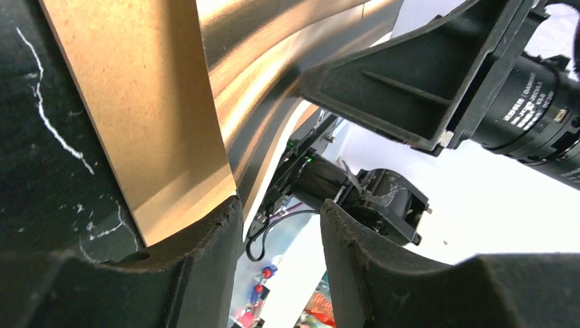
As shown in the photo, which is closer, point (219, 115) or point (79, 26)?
point (79, 26)

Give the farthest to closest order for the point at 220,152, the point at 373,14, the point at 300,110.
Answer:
the point at 373,14 → the point at 300,110 → the point at 220,152

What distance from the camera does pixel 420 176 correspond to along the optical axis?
61.5 cm

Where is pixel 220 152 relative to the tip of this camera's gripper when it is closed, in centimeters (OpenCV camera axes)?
(-3.5, -2.6, 2.5)

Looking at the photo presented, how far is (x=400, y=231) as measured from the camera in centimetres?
29.9

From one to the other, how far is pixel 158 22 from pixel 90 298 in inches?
3.40

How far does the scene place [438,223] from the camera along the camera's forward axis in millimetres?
331

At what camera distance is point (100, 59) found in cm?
8.5

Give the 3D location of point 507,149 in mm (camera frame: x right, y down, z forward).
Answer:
(141, -11, 185)

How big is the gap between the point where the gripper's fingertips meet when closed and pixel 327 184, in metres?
0.20

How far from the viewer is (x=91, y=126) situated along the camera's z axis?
3.87 inches

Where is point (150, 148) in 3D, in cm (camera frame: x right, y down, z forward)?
(-5.6, -0.8, 12.3)

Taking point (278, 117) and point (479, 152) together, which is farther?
point (479, 152)

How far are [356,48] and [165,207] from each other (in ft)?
0.84

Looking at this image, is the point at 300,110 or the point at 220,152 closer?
the point at 220,152

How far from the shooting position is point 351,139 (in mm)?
659

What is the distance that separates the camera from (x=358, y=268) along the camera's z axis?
7.6 centimetres

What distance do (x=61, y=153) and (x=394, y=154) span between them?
609 millimetres

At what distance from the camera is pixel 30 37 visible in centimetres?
7.1

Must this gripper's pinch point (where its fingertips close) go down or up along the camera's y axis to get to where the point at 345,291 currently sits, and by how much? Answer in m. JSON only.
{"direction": "down", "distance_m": 0.021}

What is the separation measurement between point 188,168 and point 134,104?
55 mm

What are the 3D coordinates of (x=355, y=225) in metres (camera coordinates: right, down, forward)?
(0.025, 0.021, 0.103)

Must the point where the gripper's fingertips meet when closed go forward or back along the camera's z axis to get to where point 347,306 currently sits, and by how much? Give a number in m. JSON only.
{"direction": "back", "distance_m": 0.062}

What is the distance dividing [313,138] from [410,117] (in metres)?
0.22

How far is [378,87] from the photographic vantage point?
0.16 metres

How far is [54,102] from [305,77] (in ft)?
0.39

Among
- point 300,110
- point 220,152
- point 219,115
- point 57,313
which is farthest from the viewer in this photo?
point 300,110
